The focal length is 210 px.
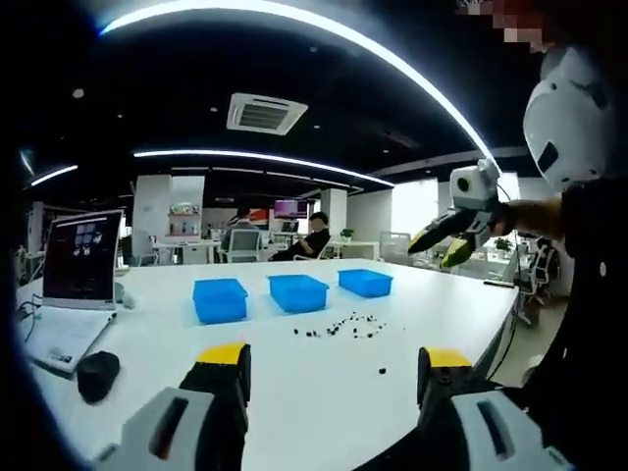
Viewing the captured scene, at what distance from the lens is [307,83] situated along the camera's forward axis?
1.67m

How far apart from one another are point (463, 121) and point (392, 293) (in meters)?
2.65

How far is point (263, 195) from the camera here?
189.67 inches

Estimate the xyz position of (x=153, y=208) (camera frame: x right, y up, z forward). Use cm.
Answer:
(-393.7, 102.1, 333.1)

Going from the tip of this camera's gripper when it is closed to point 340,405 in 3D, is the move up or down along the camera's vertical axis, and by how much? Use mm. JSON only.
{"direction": "down", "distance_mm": 115}

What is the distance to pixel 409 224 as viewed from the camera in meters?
4.66

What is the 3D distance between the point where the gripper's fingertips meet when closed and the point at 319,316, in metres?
0.33

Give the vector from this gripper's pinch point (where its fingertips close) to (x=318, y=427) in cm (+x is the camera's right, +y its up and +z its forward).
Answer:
(-0.7, -11.8, 2.4)

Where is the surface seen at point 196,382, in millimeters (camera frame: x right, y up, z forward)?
(-53, -52, 59)

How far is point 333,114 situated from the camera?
230.9 centimetres

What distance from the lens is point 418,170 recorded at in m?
3.98

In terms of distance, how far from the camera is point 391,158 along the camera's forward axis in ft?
12.10

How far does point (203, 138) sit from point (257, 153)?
1.11 m

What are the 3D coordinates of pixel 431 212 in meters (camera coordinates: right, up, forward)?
(2.395, 0.962, 4.331)

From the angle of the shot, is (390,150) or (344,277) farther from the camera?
(390,150)

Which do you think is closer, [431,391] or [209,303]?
[431,391]

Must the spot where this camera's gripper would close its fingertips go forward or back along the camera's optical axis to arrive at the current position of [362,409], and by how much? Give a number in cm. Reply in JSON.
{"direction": "forward", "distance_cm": 5.0}

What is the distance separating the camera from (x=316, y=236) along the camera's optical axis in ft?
8.04

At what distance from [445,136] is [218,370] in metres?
3.67

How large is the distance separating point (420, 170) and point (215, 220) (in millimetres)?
4947

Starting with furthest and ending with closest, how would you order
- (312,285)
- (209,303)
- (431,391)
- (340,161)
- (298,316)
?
(340,161) > (312,285) > (298,316) > (209,303) > (431,391)

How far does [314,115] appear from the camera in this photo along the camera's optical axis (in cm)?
232.6

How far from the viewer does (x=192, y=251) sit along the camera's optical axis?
2.70 m

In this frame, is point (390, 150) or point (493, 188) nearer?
point (493, 188)

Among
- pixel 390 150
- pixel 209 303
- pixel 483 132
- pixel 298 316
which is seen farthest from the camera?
pixel 390 150

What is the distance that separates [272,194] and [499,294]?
5.02 meters

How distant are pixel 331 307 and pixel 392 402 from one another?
0.33 m
